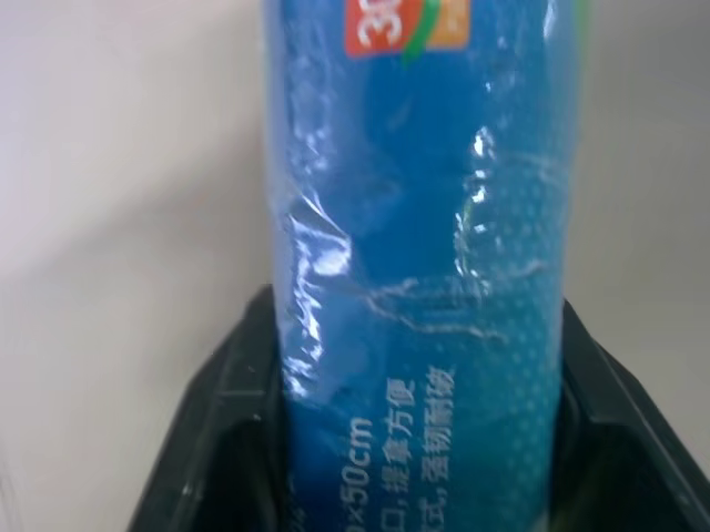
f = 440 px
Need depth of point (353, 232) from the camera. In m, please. 0.058 m
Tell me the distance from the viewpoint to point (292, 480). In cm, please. 6.4 cm
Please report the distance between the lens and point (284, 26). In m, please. 0.060 m
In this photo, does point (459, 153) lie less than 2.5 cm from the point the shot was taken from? No
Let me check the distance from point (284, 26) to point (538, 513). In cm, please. 7.8 cm
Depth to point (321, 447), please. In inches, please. 2.4 in
